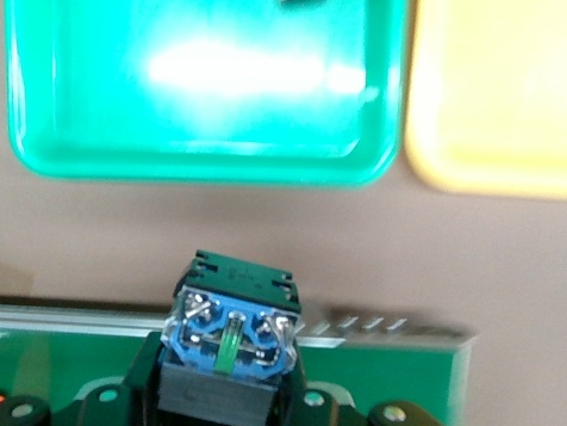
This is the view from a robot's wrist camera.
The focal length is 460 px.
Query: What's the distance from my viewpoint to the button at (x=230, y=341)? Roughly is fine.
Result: 5 inches.
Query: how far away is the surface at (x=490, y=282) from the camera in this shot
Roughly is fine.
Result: 14 inches.
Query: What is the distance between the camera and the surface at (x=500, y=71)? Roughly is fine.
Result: 13 inches.
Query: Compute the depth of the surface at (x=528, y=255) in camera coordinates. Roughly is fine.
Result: 14 inches.
